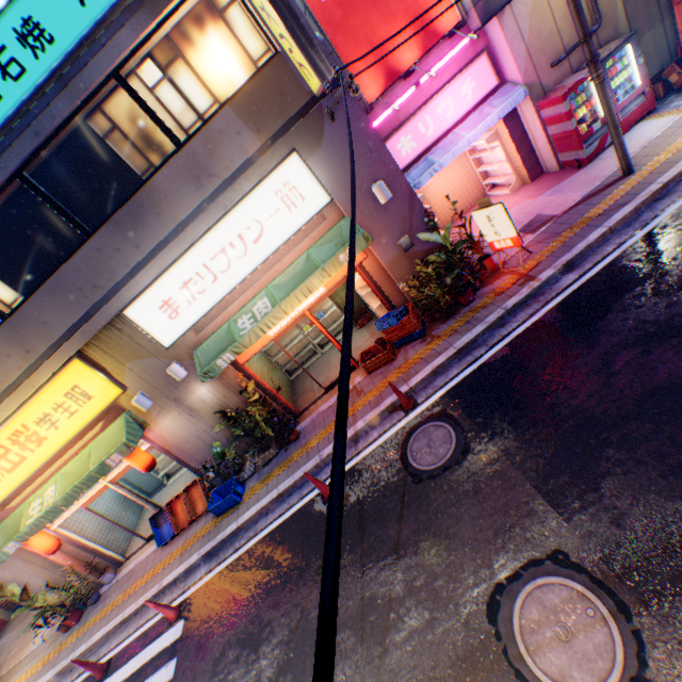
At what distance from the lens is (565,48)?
365 inches

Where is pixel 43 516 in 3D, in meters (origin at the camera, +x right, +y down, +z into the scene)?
(-7.56, 4.45, 8.66)

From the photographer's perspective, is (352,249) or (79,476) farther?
(79,476)

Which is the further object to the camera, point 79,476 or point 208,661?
point 79,476

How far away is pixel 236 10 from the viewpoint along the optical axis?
6789 millimetres

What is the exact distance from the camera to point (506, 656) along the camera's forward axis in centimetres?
388

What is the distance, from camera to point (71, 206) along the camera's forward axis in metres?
7.50

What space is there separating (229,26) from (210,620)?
12.2m

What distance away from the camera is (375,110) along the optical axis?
9430mm

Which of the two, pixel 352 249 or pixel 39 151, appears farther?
pixel 39 151

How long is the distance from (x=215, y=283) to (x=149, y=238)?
5.37ft

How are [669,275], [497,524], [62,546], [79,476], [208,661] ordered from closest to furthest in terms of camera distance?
[497,524]
[669,275]
[208,661]
[79,476]
[62,546]

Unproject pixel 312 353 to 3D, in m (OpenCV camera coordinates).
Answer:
(-1.06, 0.46, 12.79)

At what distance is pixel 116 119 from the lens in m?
7.07

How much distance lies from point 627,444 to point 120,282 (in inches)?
381

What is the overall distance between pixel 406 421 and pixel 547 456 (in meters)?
2.93

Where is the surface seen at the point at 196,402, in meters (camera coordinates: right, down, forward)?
(-3.98, 1.69, 9.39)

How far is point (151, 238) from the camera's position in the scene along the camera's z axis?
745 centimetres

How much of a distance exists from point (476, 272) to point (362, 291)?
3.08 m

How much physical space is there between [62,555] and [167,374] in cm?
692

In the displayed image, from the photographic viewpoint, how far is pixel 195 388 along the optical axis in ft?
30.3

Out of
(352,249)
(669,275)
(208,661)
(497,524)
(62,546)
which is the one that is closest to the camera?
(352,249)

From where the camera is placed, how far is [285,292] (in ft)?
26.4
